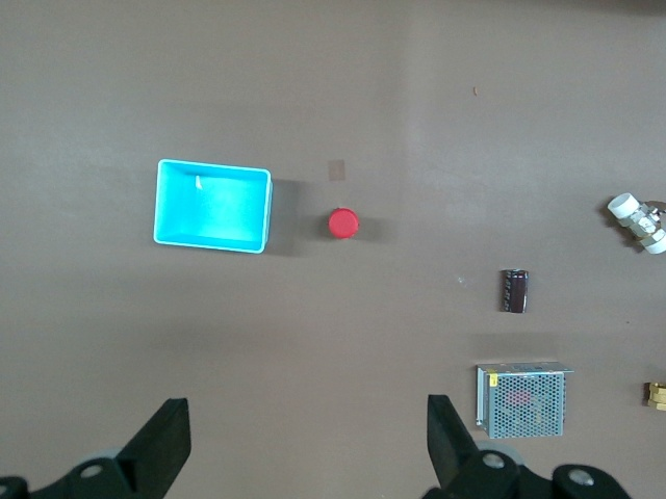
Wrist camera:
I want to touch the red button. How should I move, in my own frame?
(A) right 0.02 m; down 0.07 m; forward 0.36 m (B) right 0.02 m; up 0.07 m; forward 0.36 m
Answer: (B) right 0.02 m; up 0.07 m; forward 0.36 m
